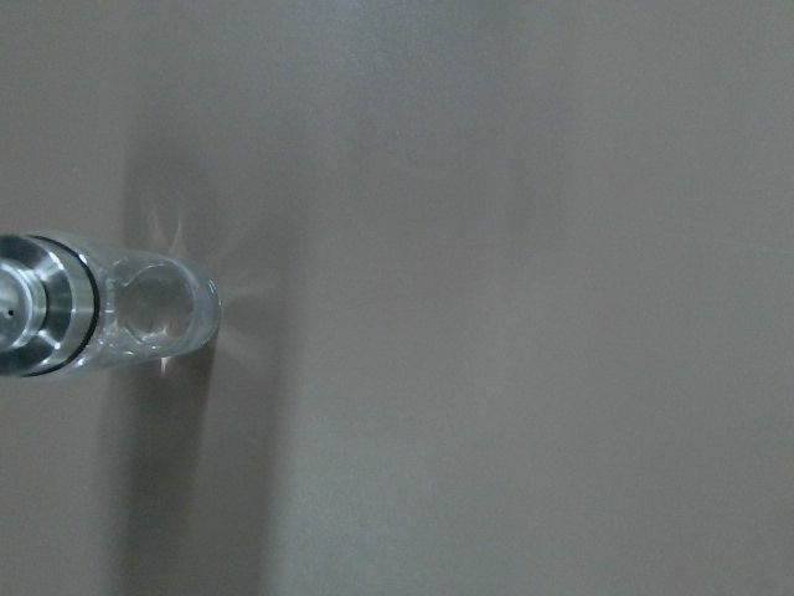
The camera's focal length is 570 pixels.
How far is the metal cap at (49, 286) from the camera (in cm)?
20.5
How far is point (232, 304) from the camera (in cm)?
36.7
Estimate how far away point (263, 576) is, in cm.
36.6
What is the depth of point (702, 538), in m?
0.376
